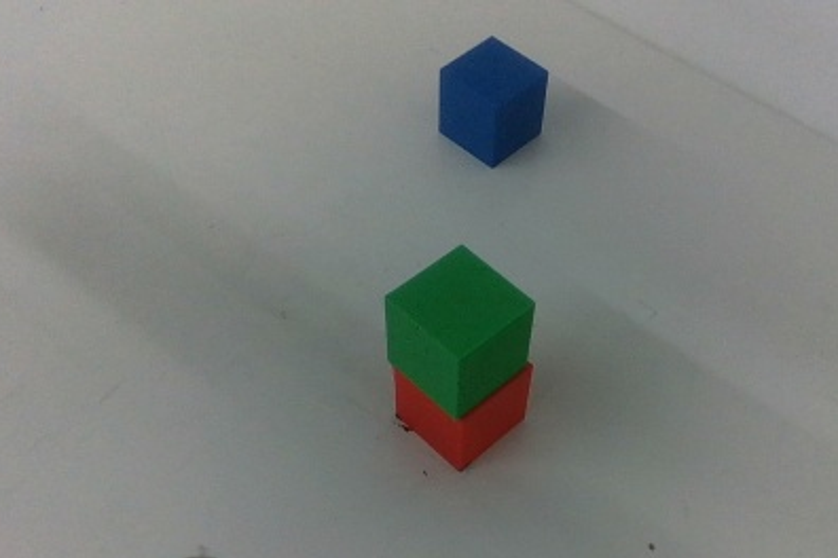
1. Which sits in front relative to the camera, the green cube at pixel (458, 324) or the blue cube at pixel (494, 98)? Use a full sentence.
For the green cube at pixel (458, 324) versus the blue cube at pixel (494, 98), closer to the camera is the green cube.
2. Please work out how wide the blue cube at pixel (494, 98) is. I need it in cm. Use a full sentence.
Measured across, the blue cube at pixel (494, 98) comes to 7.7 cm.
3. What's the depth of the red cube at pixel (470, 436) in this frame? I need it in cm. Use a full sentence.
From the viewpoint of this photo, the red cube at pixel (470, 436) is 48.2 cm away.
